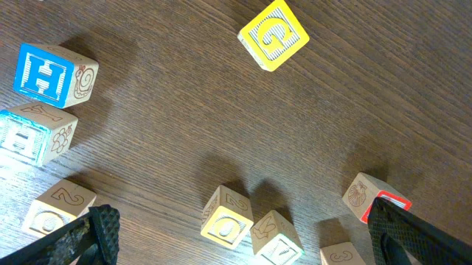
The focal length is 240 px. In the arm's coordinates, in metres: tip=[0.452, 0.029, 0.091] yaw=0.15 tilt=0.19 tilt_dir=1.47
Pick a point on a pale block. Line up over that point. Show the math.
Pale block: pixel (226, 216)
Where the gripper would land: (229, 141)
Offset right in the picture ~ -0.002 m
Offset up in the picture ~ -0.048 m
Picture right, in the arm's axes = (cos(yaw), sin(yaw)) = (cos(0.15), sin(0.15)) = (0.989, 0.149)
Picture up, in the arm's axes = (-sin(yaw), cos(yaw)) = (-0.149, 0.989)
Move = offset right * picture right + offset up * picture up = -0.002 * (0.989, 0.149) + (-0.048) * (-0.149, 0.989) = (0.005, -0.048) m
Goal = tip + move = (0.452, 0.029) + (0.005, -0.048) = (0.457, -0.019) m
Distance to move = sqrt(0.005**2 + (-0.048)**2) = 0.048 m
Lined up already (within 0.02 m)? 0.048 >= 0.02, so no
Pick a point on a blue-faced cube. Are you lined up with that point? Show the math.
Blue-faced cube: pixel (37, 126)
Where the gripper would land: (229, 141)
Offset right in the picture ~ -0.121 m
Offset up in the picture ~ 0.020 m
Picture right, in the arm's axes = (cos(yaw), sin(yaw)) = (cos(0.15), sin(0.15)) = (0.989, 0.149)
Picture up, in the arm's axes = (-sin(yaw), cos(yaw)) = (-0.149, 0.989)
Move = offset right * picture right + offset up * picture up = -0.121 * (0.989, 0.149) + 0.020 * (-0.149, 0.989) = (-0.123, 0.002) m
Goal = tip + move = (0.452, 0.029) + (-0.123, 0.002) = (0.329, 0.031) m
Distance to move = sqrt((-0.123)**2 + 0.002**2) = 0.123 m
Lined up (within 0.02 m)? 0.123 >= 0.02, so no
